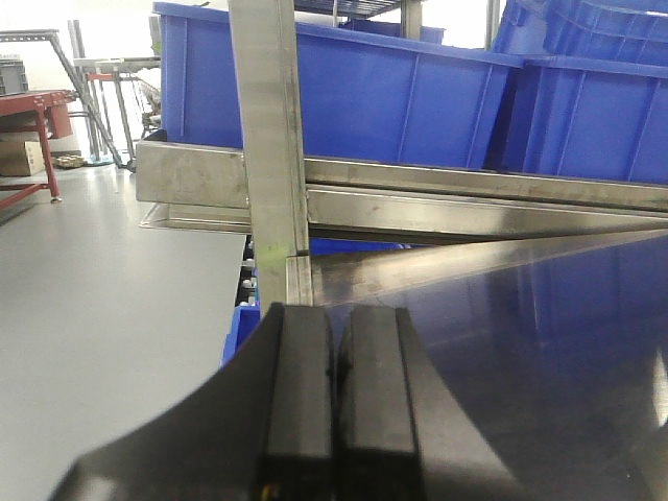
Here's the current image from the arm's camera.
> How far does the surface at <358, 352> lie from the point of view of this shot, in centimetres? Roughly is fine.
It's 9cm away.
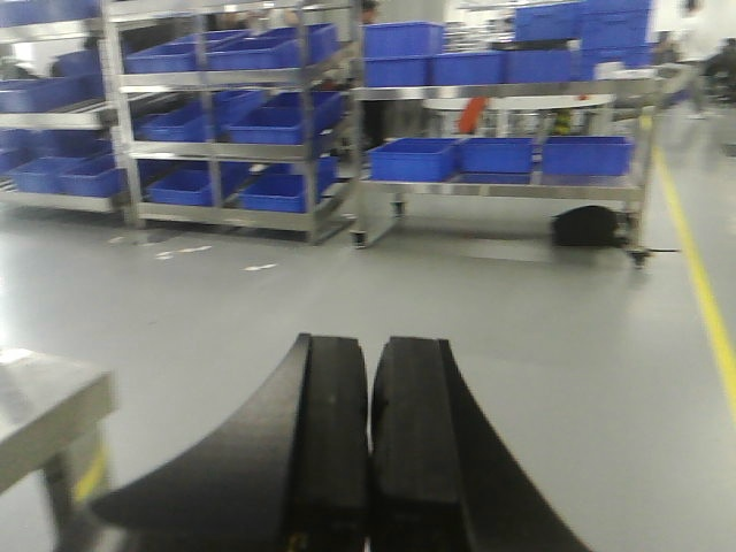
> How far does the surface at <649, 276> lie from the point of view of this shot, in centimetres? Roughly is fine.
It's 246cm away.
